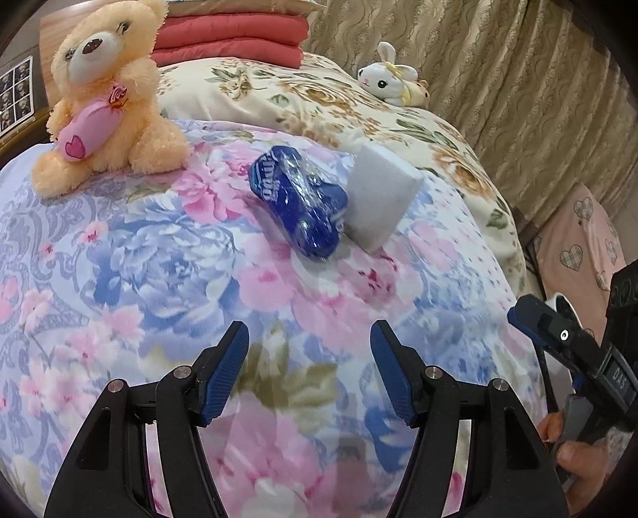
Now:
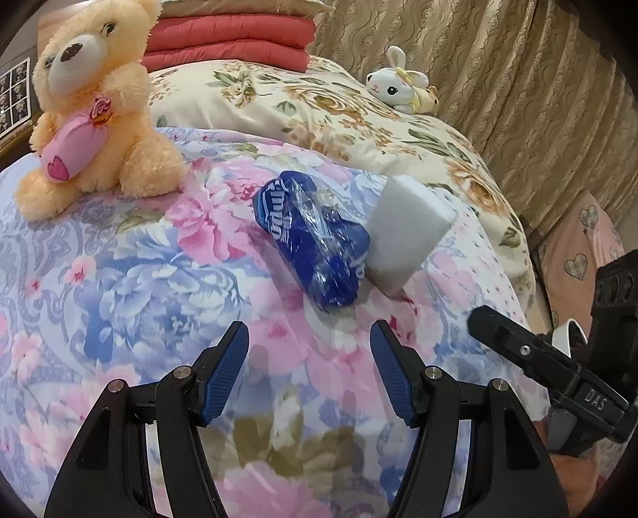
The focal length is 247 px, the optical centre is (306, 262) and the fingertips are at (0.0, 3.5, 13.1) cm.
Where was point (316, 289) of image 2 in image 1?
[299, 235]
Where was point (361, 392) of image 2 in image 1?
[344, 332]
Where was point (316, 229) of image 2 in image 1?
[300, 188]
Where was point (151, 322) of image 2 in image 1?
[157, 267]
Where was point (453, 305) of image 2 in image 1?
[433, 267]
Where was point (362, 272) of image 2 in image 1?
[341, 226]
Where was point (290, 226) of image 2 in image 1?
[278, 187]
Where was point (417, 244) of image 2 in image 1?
[390, 201]
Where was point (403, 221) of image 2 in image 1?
[375, 181]
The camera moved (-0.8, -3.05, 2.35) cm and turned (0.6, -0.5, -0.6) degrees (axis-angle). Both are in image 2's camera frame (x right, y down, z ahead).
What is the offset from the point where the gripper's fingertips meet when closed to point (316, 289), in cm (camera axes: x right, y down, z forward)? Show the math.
Same point in image 1: (299, 235)
Lens distortion: small
Without the rotation = (299, 235) rotated by (-0.6, 0.5, 0.6) degrees = (301, 238)
Parallax in y = 238 - 289 = -51 px
Pixels from centre = 238 - 262 = -24 px
Depth = (focal length * move down - pixels from centre * move ahead) / parallax = (247 * (-3.05) - (-24) * 2.35) / (-51) = (-753.35 - (-56.4)) / (-51) = -696.95 / (-51) = 13.7 cm
Right of the camera = (x - centre x) * depth / focal length = (316 - 306) * 13.7 / 247 = 0.6 cm
Down from the camera = (y - centre y) * depth / focal length = (289 - 262) * 13.7 / 247 = 1.5 cm
Offset = (right, down, depth) - fingertips = (0.6, 1.5, 13.7) - (0.0, 3.5, 13.1) = (0.6, -2.0, 0.6) cm
Would the fingertips close on that exact spot? maybe
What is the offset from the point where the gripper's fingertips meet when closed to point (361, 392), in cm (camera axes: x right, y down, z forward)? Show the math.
Same point in image 1: (344, 332)
Lens distortion: too large to triangulate
Estimated depth ≈ 13.0 cm
Right of the camera ≈ 3.3 cm
Down from the camera ≈ 7.8 cm
Offset = (right, down, depth) - fingertips = (3.3, 7.8, 13.0) - (0.0, 3.5, 13.1) = (3.3, 4.3, -0.1) cm
Would the fingertips close on that exact spot? no
